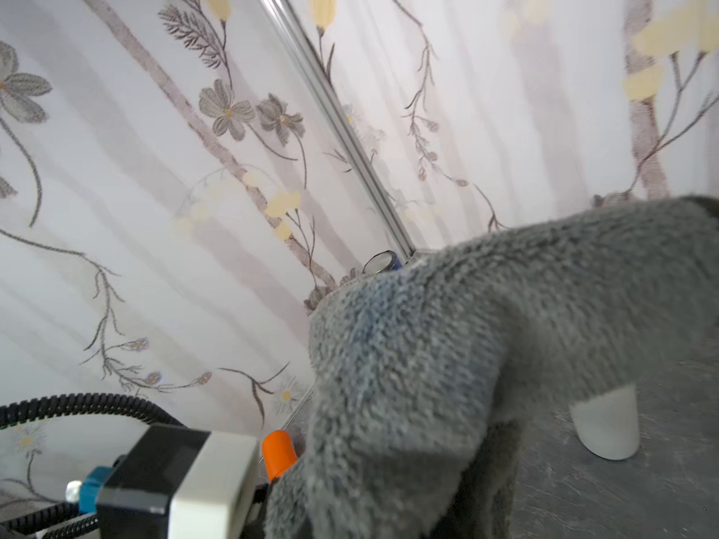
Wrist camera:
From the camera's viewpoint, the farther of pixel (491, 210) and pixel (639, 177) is pixel (491, 210).
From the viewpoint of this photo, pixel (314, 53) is 650mm away.
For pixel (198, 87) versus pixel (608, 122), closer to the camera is pixel (608, 122).
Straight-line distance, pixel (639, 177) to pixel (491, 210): 243mm.
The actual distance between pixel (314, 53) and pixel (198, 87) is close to 247mm.
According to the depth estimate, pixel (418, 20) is 483mm from the camera.
